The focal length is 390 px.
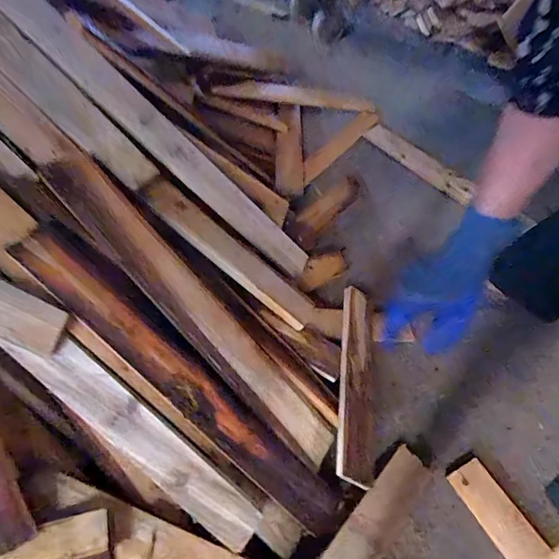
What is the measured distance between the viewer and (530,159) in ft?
1.12

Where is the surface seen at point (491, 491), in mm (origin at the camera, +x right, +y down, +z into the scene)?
(277, 277, 515)

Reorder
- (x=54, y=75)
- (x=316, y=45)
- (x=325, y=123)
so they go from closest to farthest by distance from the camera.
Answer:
1. (x=54, y=75)
2. (x=325, y=123)
3. (x=316, y=45)

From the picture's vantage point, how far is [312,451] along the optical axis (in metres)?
0.49

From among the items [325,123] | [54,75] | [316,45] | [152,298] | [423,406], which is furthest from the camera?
[316,45]

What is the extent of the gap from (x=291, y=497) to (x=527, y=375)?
17.02 inches

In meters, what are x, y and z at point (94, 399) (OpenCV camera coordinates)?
(-0.198, 0.129, 0.422)

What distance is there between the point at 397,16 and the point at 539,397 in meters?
0.99

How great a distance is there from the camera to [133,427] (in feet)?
1.41

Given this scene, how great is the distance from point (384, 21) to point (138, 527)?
1.24 m

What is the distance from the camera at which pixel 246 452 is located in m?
0.46

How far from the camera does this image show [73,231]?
459mm

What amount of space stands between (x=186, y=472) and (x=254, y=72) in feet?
2.85

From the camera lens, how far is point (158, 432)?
1.426ft

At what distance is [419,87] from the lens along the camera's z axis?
1.02 metres

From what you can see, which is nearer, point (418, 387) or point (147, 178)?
point (147, 178)

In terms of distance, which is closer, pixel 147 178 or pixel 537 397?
pixel 147 178

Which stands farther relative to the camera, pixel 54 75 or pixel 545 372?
pixel 545 372

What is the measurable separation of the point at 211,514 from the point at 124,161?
1.472ft

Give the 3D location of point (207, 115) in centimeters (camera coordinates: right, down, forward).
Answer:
(-14.8, -33.8, 81.1)

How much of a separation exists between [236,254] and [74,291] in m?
0.25

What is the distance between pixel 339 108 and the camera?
1.02m

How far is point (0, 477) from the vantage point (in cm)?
40.3
